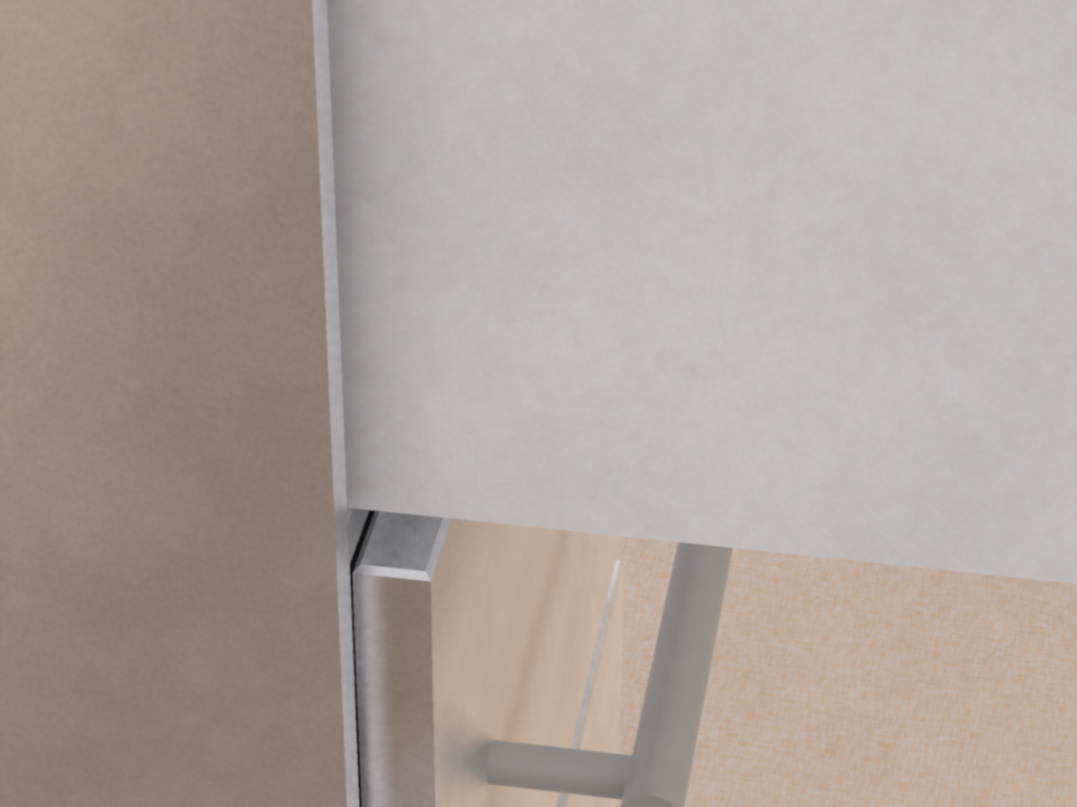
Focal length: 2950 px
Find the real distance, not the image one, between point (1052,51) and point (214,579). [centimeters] Best guess: 14.5 cm.
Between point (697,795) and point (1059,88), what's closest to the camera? Looks like point (1059,88).
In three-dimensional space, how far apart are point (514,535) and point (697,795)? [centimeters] My estimate is 167.0 cm.
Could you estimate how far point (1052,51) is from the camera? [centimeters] Point (1052,51) sits about 38.0 cm away.
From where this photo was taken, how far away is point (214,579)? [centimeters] 43.5 cm.
